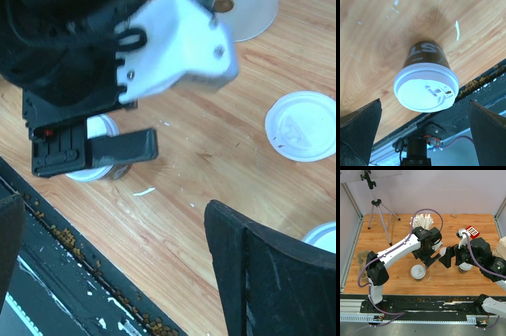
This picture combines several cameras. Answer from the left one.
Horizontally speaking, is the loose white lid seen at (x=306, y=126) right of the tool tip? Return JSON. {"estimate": true}
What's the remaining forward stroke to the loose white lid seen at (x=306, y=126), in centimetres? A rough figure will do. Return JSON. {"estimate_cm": 20}
